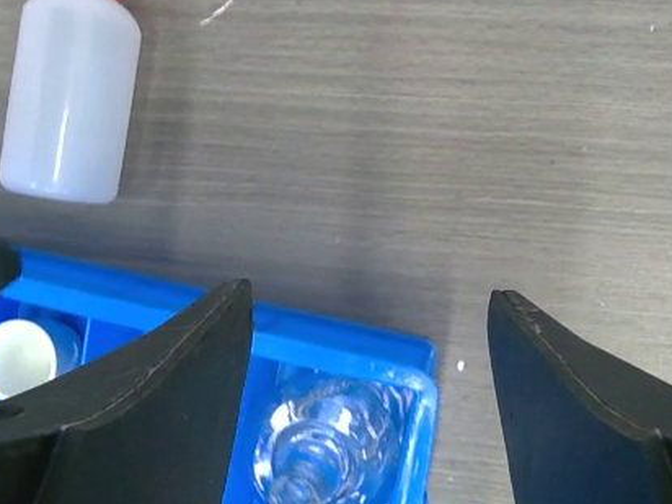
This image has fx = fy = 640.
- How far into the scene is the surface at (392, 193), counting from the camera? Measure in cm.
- approx. 34.7cm
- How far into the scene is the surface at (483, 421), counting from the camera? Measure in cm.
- approx. 34.5cm
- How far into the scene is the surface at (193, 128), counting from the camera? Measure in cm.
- approx. 36.9cm
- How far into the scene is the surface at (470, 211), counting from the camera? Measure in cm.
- approx. 33.9cm
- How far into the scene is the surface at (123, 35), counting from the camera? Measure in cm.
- approx. 33.7cm
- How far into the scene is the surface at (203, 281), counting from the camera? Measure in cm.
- approx. 37.4cm
